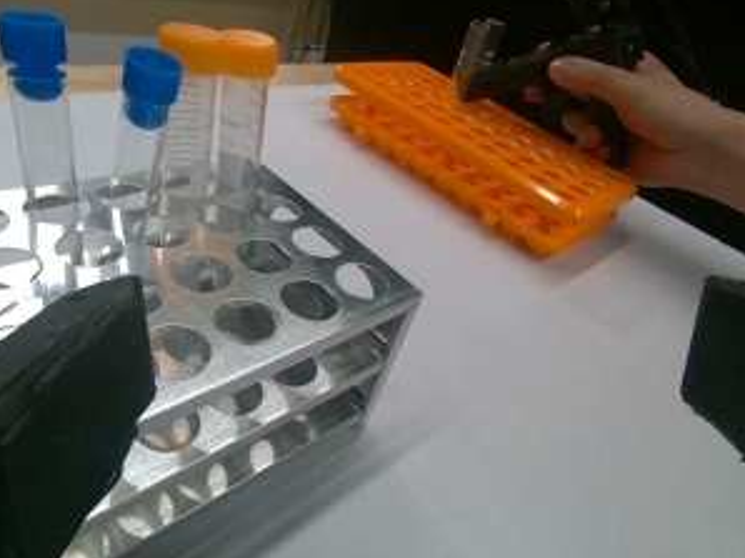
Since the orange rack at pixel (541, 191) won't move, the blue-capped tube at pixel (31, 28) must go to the right in the image to meet it.
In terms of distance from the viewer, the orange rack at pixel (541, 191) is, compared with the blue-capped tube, farther.
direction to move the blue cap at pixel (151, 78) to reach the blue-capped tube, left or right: left
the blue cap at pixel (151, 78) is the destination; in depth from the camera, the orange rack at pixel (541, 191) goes closer
